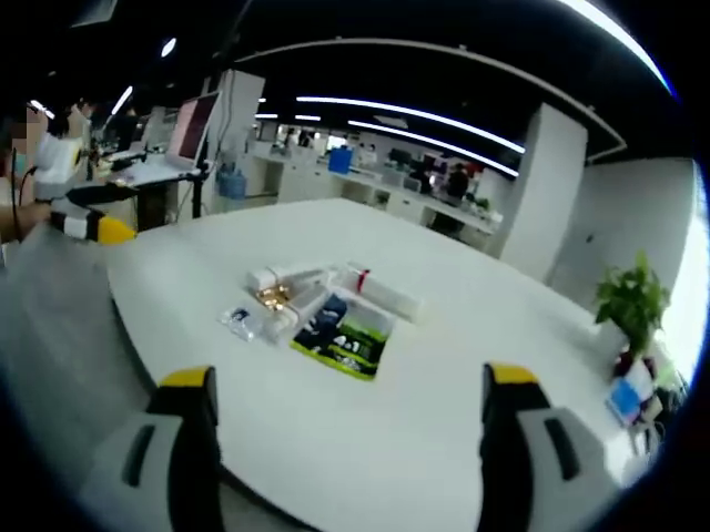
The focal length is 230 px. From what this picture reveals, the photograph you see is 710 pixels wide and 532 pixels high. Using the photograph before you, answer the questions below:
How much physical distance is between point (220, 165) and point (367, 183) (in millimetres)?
2706

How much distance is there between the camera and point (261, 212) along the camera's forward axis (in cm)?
71.9

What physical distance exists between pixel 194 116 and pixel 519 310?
1.14 meters

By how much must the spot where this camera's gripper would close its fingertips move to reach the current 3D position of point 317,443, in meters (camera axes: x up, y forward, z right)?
(-0.113, 0.040, -0.041)

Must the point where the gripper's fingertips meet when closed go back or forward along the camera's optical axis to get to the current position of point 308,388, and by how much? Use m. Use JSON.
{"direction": "forward", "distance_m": 0.099}

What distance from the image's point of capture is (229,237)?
50.1cm

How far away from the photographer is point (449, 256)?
0.79 meters

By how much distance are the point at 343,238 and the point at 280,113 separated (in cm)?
553.2

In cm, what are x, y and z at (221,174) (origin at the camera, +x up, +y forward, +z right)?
(138.4, 301.4, -198.9)

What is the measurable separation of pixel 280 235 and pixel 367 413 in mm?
483

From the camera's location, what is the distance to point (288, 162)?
9.176 feet

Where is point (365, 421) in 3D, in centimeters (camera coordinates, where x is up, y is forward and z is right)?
(-16.5, 20.2, 1.6)

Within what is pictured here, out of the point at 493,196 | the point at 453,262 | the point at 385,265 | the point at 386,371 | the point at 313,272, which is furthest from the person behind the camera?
the point at 493,196

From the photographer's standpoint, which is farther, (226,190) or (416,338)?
(226,190)

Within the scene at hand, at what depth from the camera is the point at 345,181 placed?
9.654 feet

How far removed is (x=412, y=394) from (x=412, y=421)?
0.135 feet

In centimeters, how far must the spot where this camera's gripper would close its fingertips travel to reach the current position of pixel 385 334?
22.0

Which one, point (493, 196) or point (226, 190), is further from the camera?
point (493, 196)

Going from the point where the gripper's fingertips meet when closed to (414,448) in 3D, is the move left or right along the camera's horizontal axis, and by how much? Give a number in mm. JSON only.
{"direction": "right", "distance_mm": 55}

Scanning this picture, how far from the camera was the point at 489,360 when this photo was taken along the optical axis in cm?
32.4

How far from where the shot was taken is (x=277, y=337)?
273 millimetres

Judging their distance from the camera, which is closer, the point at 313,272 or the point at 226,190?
the point at 313,272

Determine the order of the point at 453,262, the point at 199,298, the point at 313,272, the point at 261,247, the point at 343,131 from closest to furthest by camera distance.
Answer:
the point at 199,298, the point at 313,272, the point at 261,247, the point at 453,262, the point at 343,131

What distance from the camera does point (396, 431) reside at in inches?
7.68

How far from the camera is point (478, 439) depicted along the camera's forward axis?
0.18 m

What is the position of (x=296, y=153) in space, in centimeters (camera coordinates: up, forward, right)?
(154.8, 294.1, -74.5)

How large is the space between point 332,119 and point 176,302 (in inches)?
238.64
